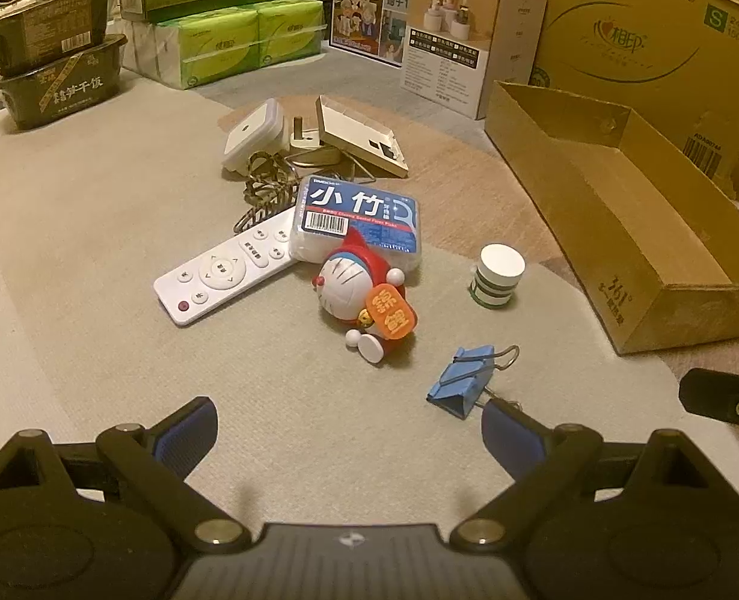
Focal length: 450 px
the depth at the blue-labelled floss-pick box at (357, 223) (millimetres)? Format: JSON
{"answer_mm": 282}
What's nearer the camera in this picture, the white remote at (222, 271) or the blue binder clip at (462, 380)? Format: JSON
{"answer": "blue binder clip"}
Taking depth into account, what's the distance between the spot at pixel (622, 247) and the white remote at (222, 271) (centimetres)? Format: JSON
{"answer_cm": 26.5}
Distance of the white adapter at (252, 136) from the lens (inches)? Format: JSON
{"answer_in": 13.7}
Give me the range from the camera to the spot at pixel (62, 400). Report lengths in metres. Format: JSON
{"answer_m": 0.208}
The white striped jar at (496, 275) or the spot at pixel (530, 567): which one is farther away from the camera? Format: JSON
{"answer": "white striped jar at (496, 275)"}
